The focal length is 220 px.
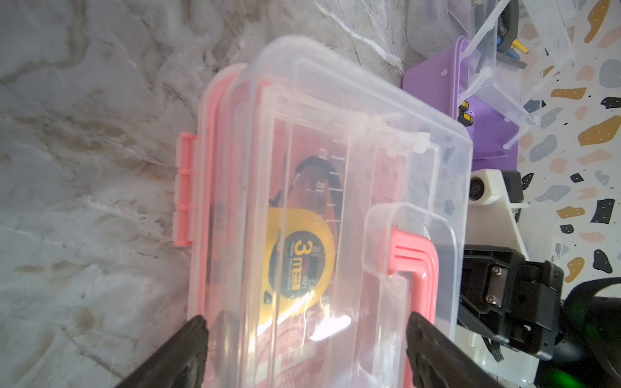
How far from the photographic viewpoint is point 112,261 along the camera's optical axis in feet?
0.456

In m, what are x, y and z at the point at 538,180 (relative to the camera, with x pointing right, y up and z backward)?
(0.574, 0.048, -0.538)

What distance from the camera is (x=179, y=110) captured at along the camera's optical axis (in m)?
0.154

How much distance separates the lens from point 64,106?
0.403ft

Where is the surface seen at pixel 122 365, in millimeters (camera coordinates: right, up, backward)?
(-124, -103, -145)

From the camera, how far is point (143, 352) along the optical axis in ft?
0.497

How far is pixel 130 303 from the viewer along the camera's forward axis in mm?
146

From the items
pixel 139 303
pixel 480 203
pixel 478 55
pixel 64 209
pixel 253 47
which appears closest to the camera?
pixel 64 209

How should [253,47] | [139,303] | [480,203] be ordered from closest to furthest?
[139,303]
[253,47]
[480,203]

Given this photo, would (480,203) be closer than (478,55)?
Yes

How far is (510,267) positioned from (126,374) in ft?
0.942

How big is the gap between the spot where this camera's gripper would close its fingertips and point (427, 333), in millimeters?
47

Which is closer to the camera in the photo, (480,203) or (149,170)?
(149,170)

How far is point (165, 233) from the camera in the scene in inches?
6.07

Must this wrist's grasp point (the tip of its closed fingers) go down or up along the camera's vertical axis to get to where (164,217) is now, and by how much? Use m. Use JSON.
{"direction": "up", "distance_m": 0.039}

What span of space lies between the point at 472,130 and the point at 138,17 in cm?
52.7

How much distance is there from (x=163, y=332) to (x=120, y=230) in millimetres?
75

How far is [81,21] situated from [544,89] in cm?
78.8

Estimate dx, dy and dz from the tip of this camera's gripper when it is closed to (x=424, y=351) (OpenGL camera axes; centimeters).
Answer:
(4.2, 0.0, 1.8)

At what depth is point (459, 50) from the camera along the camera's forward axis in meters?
0.242

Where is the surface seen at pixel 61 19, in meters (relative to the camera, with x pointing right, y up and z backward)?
(-0.135, 0.094, -0.120)

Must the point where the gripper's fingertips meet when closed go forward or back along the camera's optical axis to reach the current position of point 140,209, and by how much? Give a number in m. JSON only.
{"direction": "forward", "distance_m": 0.050}

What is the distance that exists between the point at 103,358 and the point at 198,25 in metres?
0.220

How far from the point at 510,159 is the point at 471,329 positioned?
1.202 feet

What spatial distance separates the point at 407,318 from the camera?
15.2cm

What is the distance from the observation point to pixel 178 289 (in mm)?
161

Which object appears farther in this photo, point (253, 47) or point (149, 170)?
point (253, 47)
